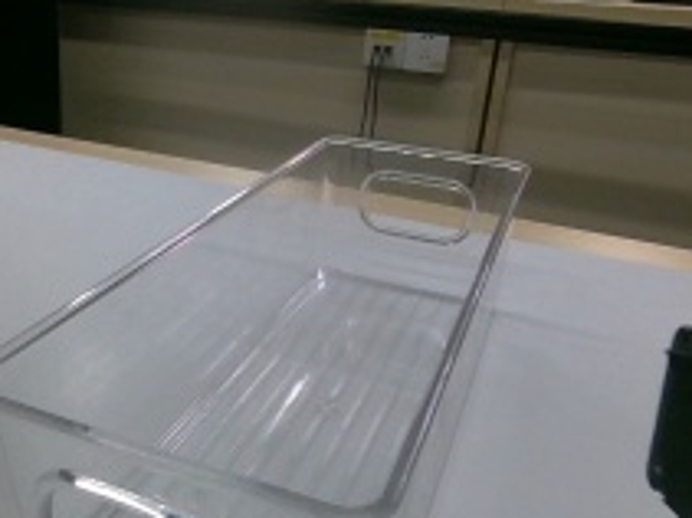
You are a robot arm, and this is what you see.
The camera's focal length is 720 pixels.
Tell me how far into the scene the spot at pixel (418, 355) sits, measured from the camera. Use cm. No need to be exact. 32 centimetres
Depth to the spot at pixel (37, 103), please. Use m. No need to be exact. 1.39 metres
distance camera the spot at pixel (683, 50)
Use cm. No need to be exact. 132 centimetres
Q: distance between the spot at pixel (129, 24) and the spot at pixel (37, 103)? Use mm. 362 millimetres
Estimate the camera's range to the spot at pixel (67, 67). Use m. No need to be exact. 1.74 metres
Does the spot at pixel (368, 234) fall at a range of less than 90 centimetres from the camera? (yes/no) Yes
